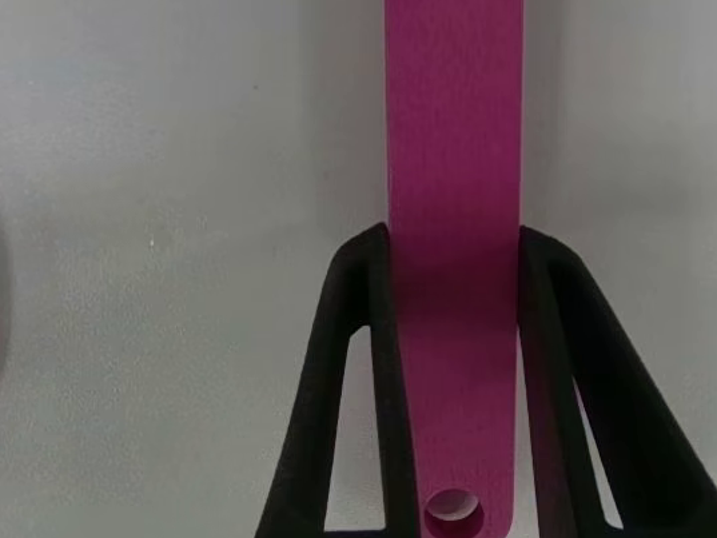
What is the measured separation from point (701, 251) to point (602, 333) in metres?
0.04

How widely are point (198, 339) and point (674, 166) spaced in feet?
0.25

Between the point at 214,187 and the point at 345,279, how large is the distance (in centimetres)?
2.9

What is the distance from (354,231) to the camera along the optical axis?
5.09 inches

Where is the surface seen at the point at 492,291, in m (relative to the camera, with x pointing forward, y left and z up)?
(0.114, -0.018, -0.003)

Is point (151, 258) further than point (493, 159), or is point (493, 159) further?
point (151, 258)

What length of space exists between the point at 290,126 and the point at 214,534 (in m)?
0.07

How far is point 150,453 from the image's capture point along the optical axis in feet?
0.44

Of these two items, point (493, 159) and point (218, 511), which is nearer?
point (493, 159)

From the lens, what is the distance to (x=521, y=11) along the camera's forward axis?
104 millimetres

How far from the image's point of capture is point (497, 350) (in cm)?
11.7

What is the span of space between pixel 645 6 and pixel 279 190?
0.06m

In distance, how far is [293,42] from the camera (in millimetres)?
124

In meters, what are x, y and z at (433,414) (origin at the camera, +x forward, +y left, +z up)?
(0.119, -0.011, -0.020)

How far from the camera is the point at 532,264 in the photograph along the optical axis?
0.11 m

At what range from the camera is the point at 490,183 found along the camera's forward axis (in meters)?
0.11

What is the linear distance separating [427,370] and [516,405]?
13 mm

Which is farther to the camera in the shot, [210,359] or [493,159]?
[210,359]

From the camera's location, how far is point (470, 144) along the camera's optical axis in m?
0.11

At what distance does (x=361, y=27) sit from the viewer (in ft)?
0.41

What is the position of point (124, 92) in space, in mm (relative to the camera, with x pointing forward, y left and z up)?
(125, 33, 25)
